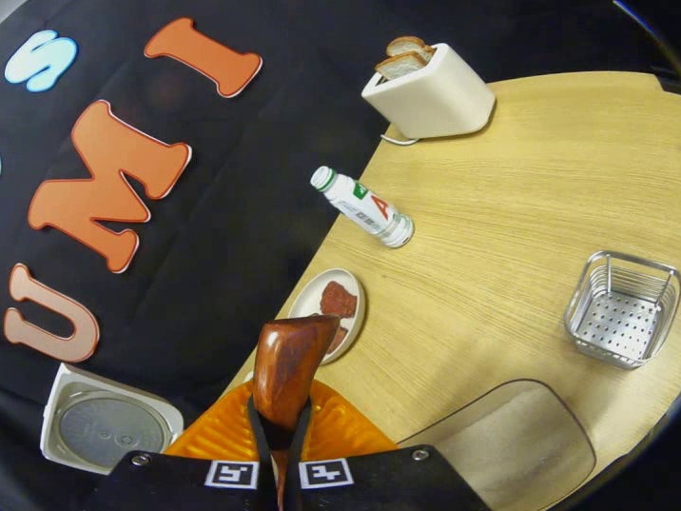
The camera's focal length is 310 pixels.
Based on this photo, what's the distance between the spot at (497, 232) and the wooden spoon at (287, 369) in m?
0.355 m
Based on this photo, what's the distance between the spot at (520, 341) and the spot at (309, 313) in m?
0.415 m
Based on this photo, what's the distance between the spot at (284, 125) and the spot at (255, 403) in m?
0.672 m
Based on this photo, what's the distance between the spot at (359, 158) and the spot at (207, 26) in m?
0.553 m
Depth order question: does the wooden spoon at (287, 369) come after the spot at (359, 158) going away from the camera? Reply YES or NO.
NO
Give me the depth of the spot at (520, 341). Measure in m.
0.277 m
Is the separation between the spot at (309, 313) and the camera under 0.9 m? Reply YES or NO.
YES
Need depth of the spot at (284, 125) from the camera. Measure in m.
0.628 m
